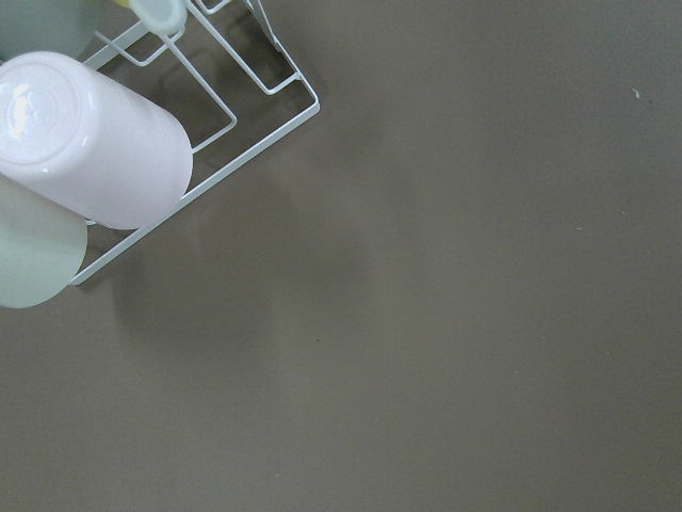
the spot at (18, 442) depth value	36.5 centimeters
the spot at (321, 84) → the spot at (642, 256) length	25.8 centimeters
the spot at (321, 84) depth from viewpoint	36.8 centimeters
